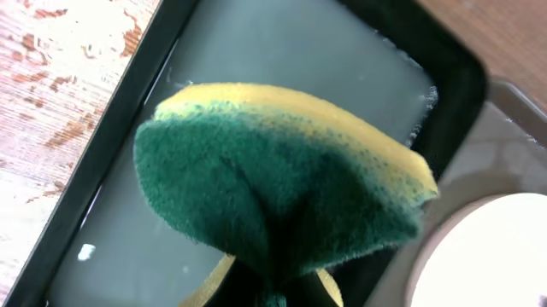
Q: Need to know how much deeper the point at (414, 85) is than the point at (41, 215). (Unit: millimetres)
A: 39
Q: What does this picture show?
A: A gripper is holding a curved green and yellow sponge-like item over a dark tray.
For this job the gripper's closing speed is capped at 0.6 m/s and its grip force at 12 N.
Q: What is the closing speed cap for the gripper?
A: 0.6 m/s
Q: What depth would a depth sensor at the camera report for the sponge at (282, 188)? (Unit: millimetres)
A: 71
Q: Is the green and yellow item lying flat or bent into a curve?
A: Bent into a curve
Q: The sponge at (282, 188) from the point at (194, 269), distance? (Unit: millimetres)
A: 147
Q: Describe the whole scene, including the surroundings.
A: A fuzzy green item with a yellow edge is pinched by the gripper at the bottom of the view, above a dark rectangular tray. The tray sits on a worn, wood-look surface. To the right are a grey tray-like surface and part of a round white object.
